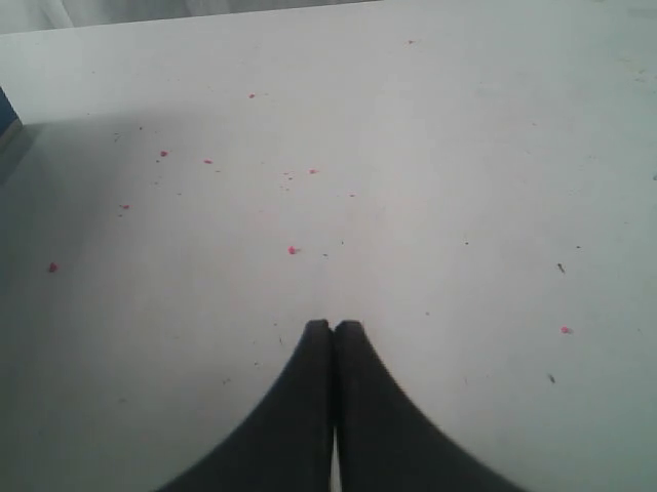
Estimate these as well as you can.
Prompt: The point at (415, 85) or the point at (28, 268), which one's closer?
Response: point at (28, 268)

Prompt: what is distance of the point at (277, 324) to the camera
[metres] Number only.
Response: 0.28

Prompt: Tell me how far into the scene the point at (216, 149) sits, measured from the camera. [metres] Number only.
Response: 0.43

